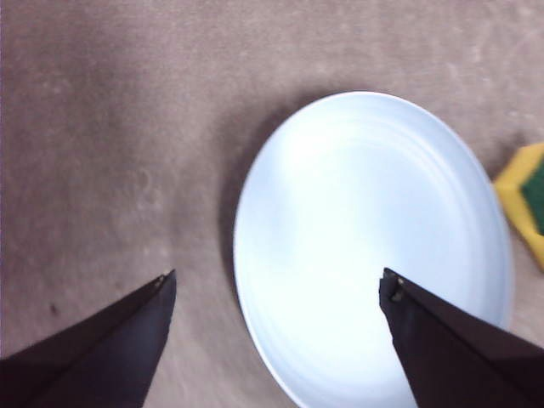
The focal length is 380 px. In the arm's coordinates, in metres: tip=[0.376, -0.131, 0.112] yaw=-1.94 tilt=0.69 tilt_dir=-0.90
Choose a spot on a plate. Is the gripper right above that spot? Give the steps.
Plate: pixel (374, 246)
Going straight down, the gripper lands at: (211, 296)
Offset right in the image ~ 0.108 m
Offset up in the image ~ 0.031 m
Image right, in the arm's axes = (cos(yaw), sin(yaw)) = (cos(-1.94), sin(-1.94)) = (-0.361, -0.933)
Image up, in the arm's axes = (-sin(yaw), cos(yaw)) = (0.933, -0.361)
Move = offset right * image right + offset up * image up = 0.108 * (-0.361, -0.933) + 0.031 * (0.933, -0.361) = (-0.010, -0.112) m
New position = tip + move = (0.376, -0.131) + (-0.010, -0.112) = (0.366, -0.243) m
Length of the move = sqrt((-0.010)**2 + (-0.112)**2) = 0.112 m
Lined up (within 0.02 m)? 0.112 >= 0.02, so no
